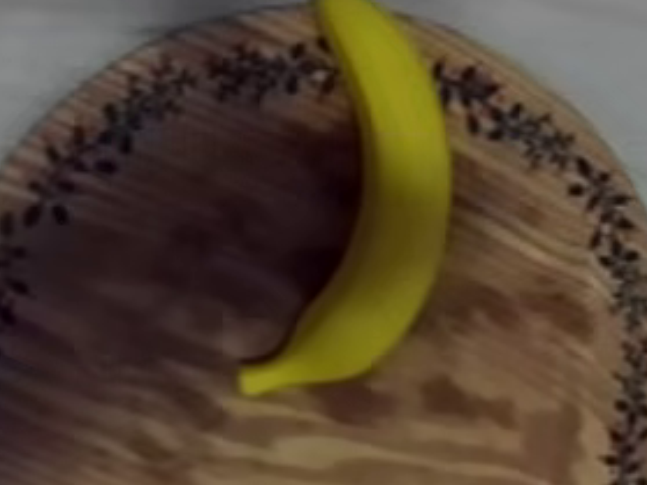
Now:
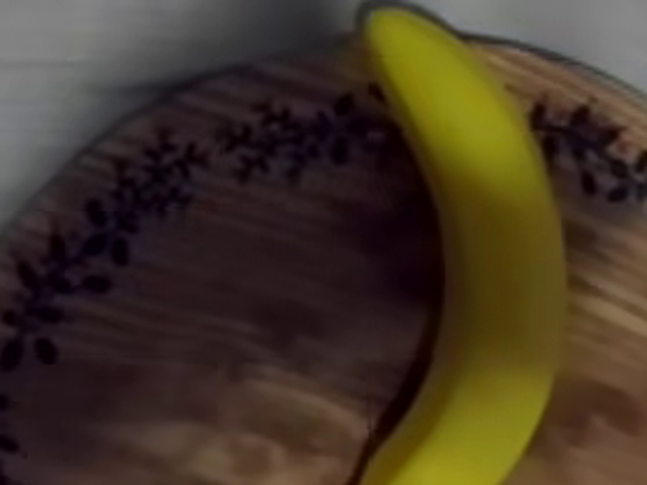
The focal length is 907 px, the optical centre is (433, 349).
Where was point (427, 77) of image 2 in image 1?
[360, 29]
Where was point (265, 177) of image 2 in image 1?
[236, 99]
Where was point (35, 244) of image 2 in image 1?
[63, 132]
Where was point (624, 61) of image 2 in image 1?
[506, 40]
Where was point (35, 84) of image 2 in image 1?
[73, 19]
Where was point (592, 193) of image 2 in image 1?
[476, 132]
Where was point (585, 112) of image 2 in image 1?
[473, 71]
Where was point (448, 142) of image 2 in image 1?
[372, 74]
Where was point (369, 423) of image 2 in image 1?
[299, 298]
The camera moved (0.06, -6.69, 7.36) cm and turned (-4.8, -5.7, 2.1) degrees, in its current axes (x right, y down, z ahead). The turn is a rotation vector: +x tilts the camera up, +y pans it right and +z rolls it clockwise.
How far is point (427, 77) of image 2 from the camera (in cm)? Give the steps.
In image 1: (360, 29)
Lens distortion: too large to triangulate
Estimated depth ≈ 20.9 cm
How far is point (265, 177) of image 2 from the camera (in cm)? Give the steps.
In image 1: (236, 99)
Lens distortion: too large to triangulate
Estimated depth ≈ 22.8 cm
